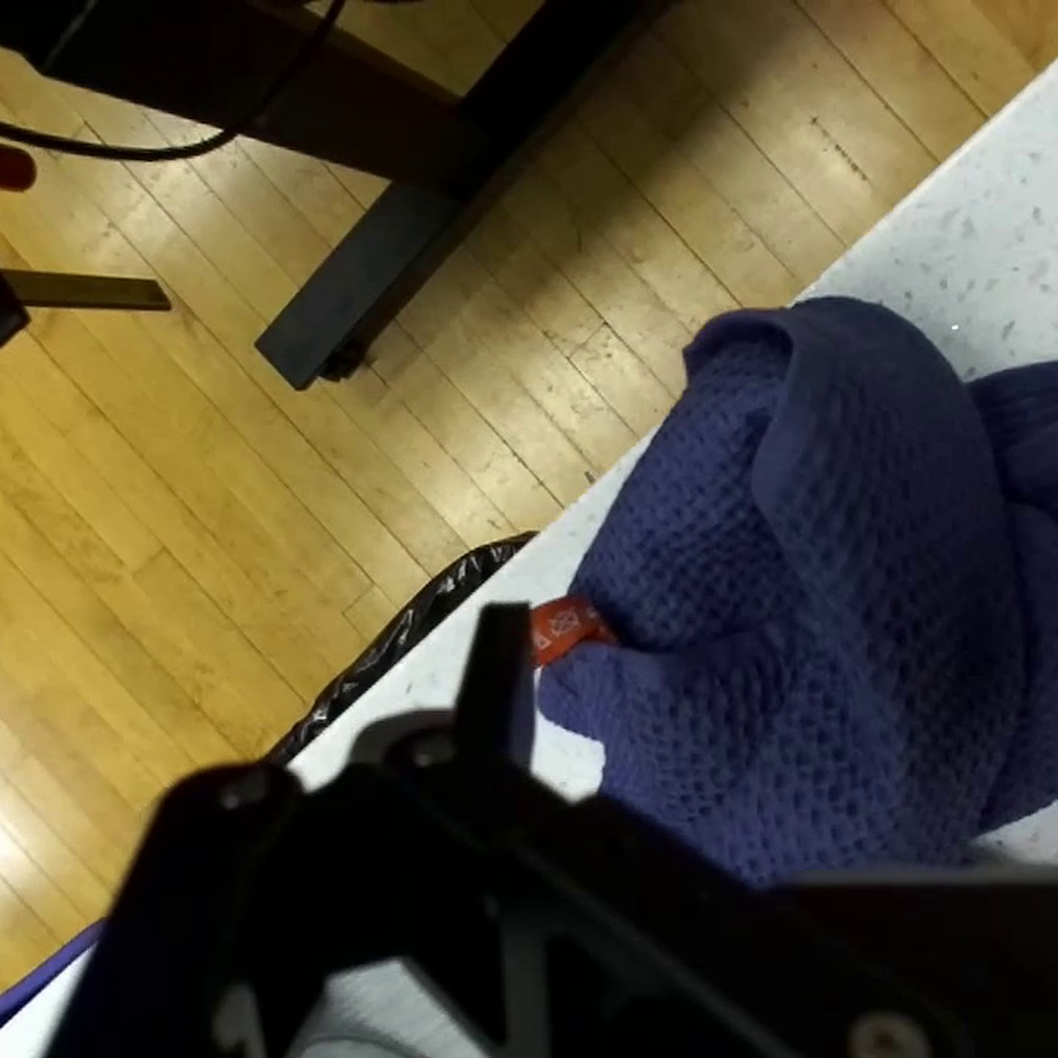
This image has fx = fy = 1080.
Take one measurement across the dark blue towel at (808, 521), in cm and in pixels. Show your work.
Real span ≈ 12.8 cm
Edge pixels: (687, 361), (1029, 812)
Span in pixels = √((1029 − 687)² + (812 − 361)²) = 566 px
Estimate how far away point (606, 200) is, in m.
1.11
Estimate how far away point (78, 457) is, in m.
1.33
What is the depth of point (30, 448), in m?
1.35
